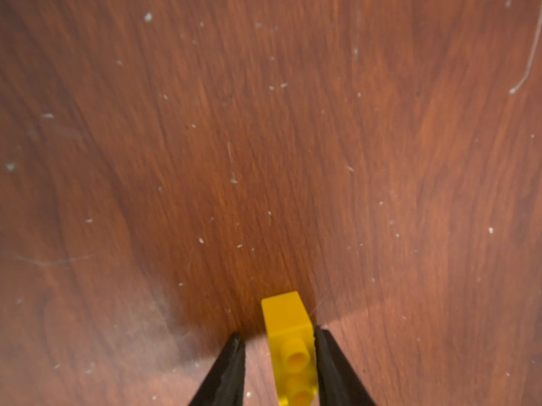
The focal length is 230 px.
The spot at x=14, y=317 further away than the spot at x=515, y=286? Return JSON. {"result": false}
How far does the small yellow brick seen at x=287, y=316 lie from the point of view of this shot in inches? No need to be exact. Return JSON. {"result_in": 3}
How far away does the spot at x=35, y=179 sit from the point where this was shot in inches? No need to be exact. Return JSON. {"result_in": 3}
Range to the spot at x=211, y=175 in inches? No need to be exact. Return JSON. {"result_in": 3}
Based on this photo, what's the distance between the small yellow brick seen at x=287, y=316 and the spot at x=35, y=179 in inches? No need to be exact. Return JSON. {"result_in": 4}
